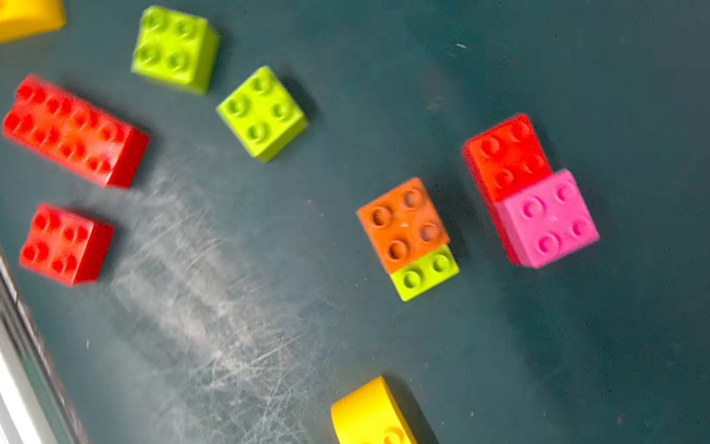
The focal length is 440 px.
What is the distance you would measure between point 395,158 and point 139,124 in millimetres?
149

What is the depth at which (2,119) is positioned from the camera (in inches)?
10.19

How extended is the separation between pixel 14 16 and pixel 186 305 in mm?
173

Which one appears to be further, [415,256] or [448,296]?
[448,296]

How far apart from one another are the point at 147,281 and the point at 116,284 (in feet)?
0.061

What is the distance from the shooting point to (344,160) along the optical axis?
0.250 meters

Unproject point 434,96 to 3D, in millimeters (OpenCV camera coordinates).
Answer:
(44, -64, 250)

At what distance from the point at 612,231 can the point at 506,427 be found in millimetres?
114

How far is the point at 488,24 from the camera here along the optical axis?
25.2cm

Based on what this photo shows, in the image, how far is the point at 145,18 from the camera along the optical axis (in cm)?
23.4

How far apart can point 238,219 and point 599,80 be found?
0.693 feet

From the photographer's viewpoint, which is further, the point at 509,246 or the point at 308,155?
the point at 308,155

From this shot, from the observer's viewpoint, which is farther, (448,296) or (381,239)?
(448,296)

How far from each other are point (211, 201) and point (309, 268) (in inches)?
2.63

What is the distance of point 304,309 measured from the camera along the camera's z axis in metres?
0.245

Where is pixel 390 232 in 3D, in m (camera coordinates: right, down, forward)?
(0.017, 0.005, 0.217)

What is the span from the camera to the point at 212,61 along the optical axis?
25.3cm

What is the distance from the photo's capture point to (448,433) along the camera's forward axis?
0.238 metres

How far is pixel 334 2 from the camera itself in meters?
0.256

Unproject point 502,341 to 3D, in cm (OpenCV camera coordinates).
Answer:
(8.0, 6.1, 24.0)

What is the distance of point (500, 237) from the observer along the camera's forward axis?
0.789 feet
